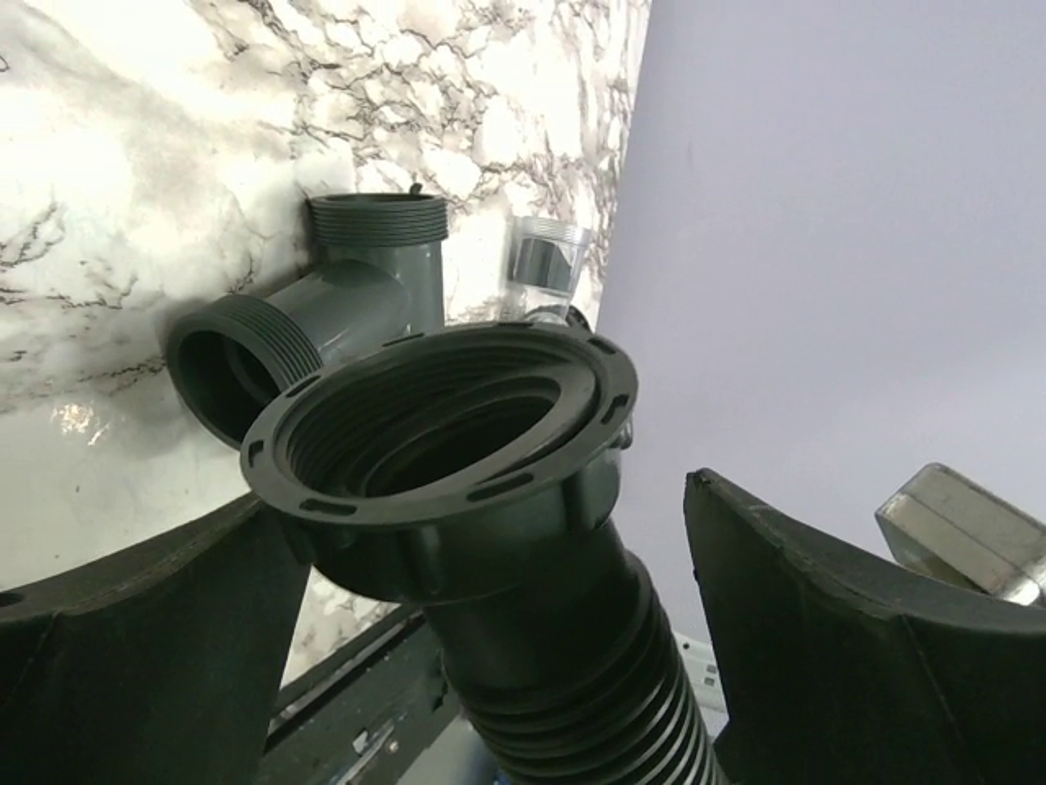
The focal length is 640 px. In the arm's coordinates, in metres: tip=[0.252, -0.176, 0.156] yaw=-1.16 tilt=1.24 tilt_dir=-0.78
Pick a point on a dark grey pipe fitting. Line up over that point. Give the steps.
Dark grey pipe fitting: pixel (278, 342)
Going straight down, the gripper lands at: (64, 384)
Offset right in the picture ≈ 0.040 m
Offset up in the picture ≈ 0.004 m
Picture right, in the arm's axes = (cos(yaw), sin(yaw)) = (cos(-1.16), sin(-1.16)) = (0.399, -0.917)
Picture up, in the arm's axes = (-sin(yaw), cos(yaw)) = (0.917, 0.399)
Move = offset right * picture right + offset up * picture up = 0.040 * (0.399, -0.917) + 0.004 * (0.917, 0.399) = (0.020, -0.035) m
New position = tip + move = (0.252, -0.176) + (0.020, -0.035) = (0.272, -0.211) m
Length of the move = sqrt(0.020^2 + (-0.035)^2) = 0.040 m
Lined up before moving (within 0.02 m)? 0.040 >= 0.02, so no
